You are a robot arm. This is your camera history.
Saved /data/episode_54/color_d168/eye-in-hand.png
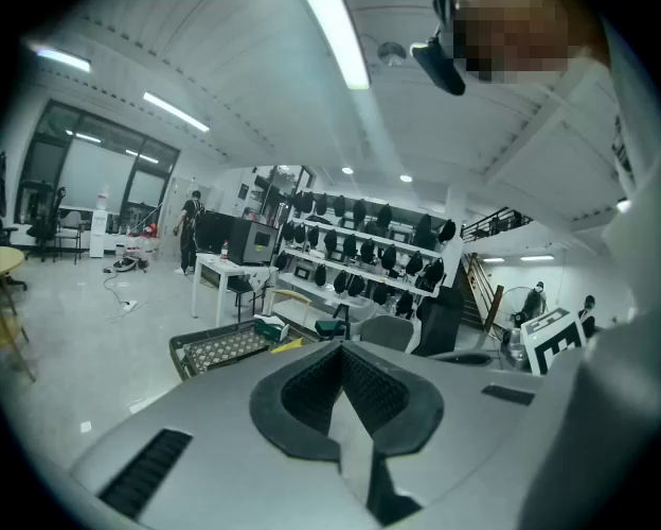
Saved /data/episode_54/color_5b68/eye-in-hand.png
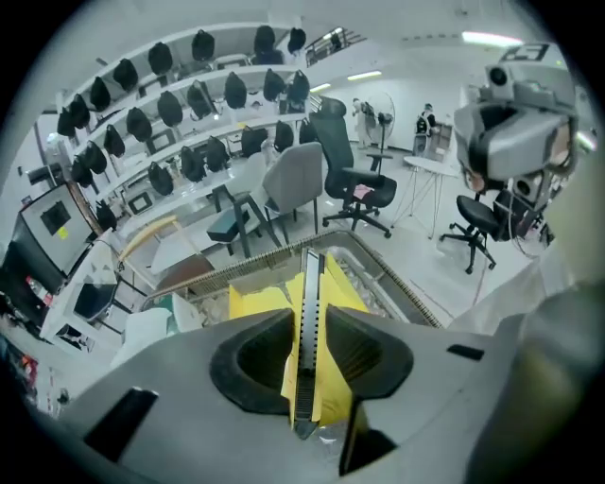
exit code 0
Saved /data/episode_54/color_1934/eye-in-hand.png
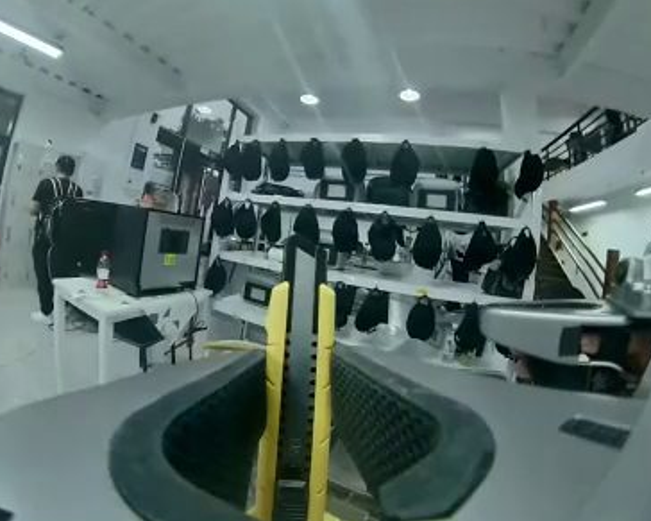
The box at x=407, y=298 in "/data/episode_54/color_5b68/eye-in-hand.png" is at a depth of 0.7 feet.
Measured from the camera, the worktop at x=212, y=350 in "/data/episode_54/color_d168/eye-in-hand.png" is 1.8 feet away.
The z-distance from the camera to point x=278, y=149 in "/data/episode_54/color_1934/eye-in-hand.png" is 5.2 feet.
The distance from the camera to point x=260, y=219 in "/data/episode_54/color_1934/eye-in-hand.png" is 5.5 feet.
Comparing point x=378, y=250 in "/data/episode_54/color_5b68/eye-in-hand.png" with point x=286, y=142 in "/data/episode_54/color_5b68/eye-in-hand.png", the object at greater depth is point x=378, y=250 in "/data/episode_54/color_5b68/eye-in-hand.png".
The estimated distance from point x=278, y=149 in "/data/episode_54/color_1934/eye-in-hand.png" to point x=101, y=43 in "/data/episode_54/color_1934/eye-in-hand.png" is 6.7 feet.
